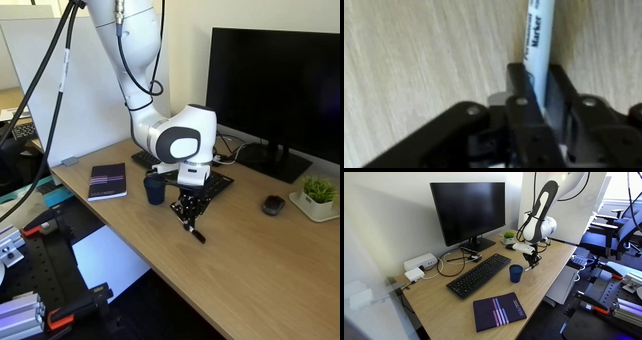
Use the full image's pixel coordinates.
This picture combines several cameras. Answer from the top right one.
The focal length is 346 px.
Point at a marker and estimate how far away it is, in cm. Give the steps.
Pixel: (540, 27)
Opposite edges: (526, 30), (551, 32)
Apparent size = sqrt((551 - 526)**2 + (32 - 30)**2) = 25 px
True size ~ 1.1 cm
Distance = focal length * true size / apparent size = 346 * 1.1 / 25 = 15.2 cm
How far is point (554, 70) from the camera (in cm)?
16.0
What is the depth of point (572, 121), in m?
0.13
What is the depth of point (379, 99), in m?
0.20
